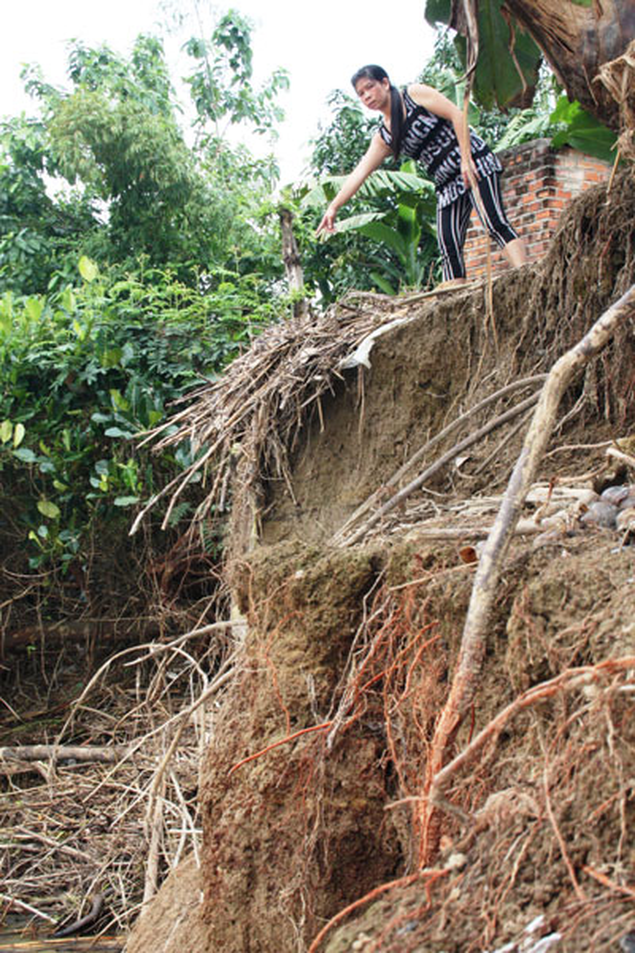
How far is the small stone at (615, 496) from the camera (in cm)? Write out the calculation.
Edges: (600, 495), (628, 495)
Physical span ≈ 7.8 cm
Span in pixels = 628 - 600 = 28 px
Focal length ≈ 950 px
Distance from the camera = focal length · physical span / span in pixels = 950 · 7.8 / 28 = 264.6 cm
